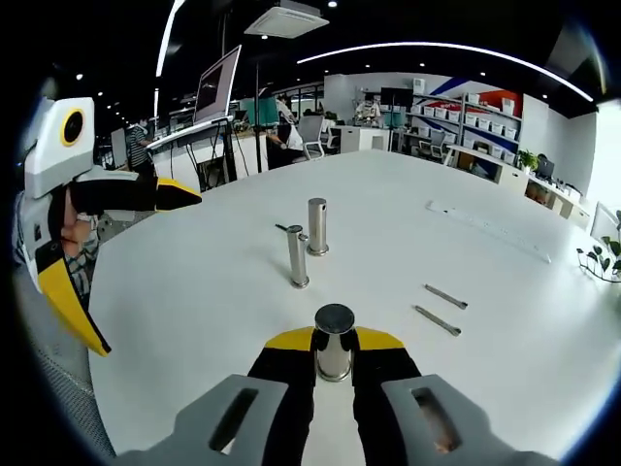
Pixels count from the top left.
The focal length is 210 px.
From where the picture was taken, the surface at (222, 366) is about 4.8 inches away.
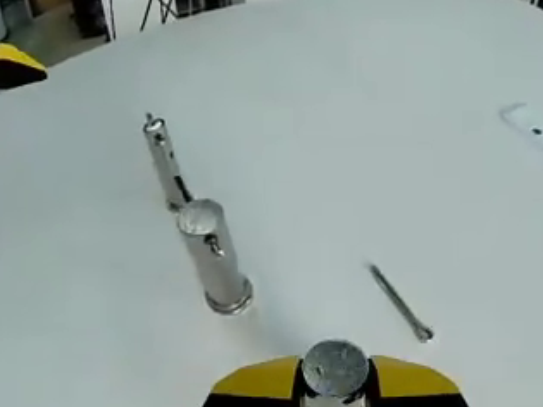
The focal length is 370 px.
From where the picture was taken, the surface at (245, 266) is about 8.1 inches away.
